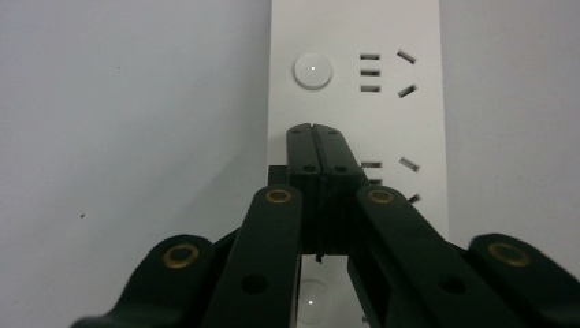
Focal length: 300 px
Q1. From the power strip at (357, 79), how far is the round white button at (312, 67)? (Unit: centimeters) Round it. Just the number.
A1. 2

